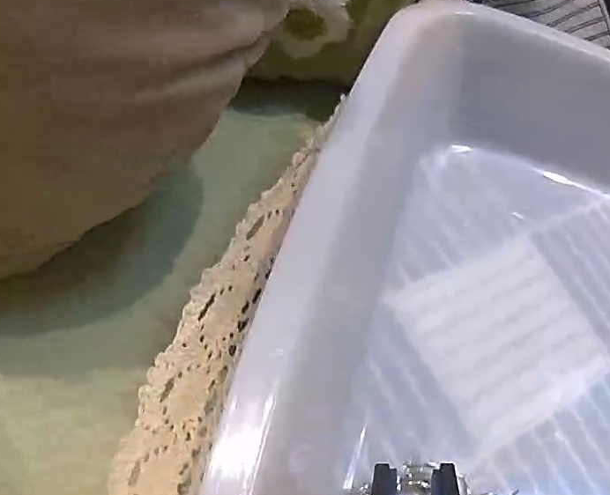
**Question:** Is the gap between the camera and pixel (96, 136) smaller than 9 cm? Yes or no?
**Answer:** no

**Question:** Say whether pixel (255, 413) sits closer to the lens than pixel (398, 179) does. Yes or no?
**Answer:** yes

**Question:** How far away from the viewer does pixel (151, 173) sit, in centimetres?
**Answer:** 17.0 cm

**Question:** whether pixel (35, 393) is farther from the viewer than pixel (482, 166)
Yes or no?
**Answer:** no

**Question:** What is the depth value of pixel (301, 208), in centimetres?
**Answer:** 15.8 cm

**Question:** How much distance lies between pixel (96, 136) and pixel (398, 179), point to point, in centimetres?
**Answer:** 12.9 cm

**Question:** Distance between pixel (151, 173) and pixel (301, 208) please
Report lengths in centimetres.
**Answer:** 5.2 cm

